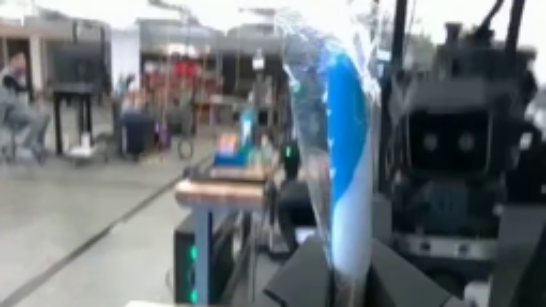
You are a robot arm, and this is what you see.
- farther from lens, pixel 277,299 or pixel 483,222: pixel 483,222
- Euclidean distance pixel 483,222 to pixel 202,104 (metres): 5.72
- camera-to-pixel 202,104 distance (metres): 5.82
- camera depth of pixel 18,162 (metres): 5.71
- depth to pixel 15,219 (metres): 3.86
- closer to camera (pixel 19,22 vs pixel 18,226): pixel 18,226
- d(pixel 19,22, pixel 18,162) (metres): 1.66
